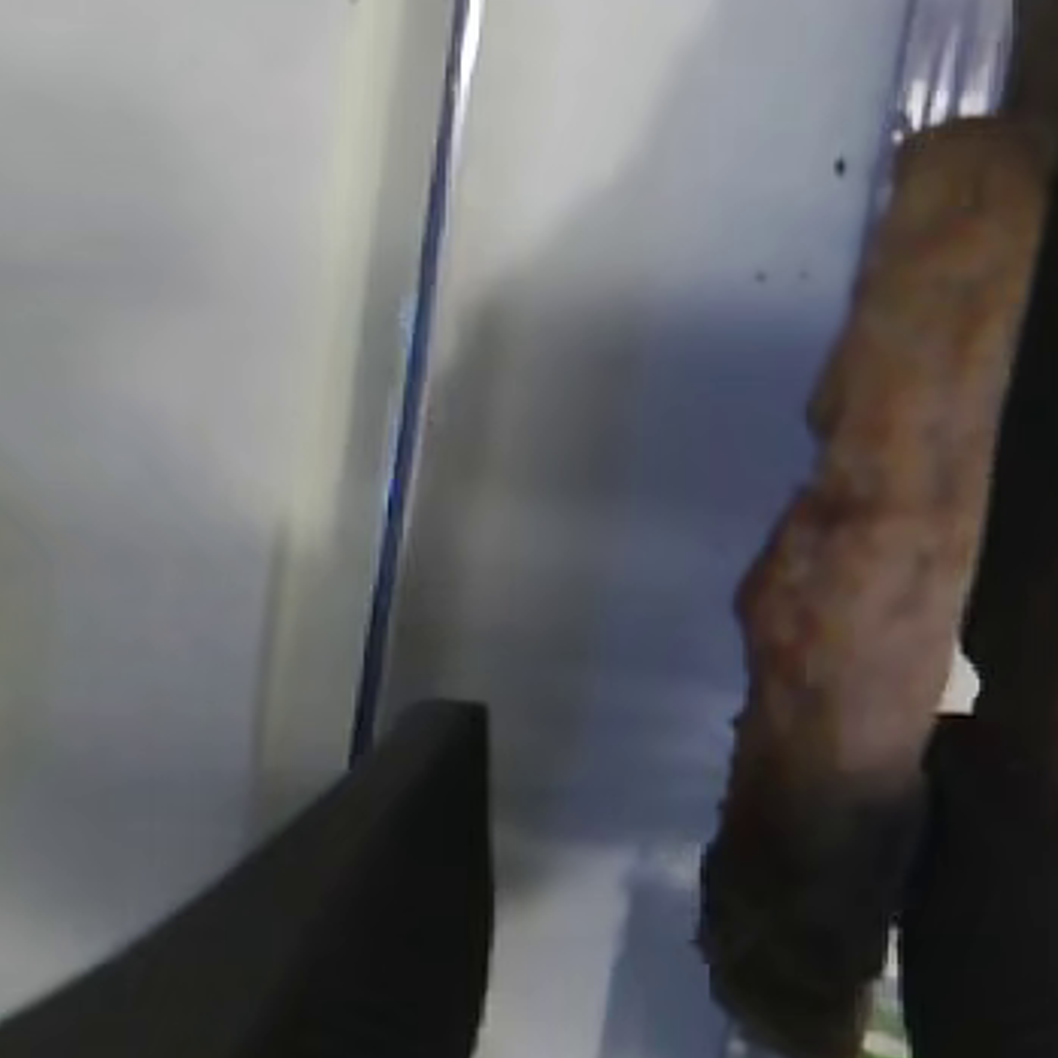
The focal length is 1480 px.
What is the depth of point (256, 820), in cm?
21.3
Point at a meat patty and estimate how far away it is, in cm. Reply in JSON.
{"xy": [853, 589], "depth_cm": 10.7}
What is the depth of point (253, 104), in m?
0.20
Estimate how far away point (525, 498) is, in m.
0.20
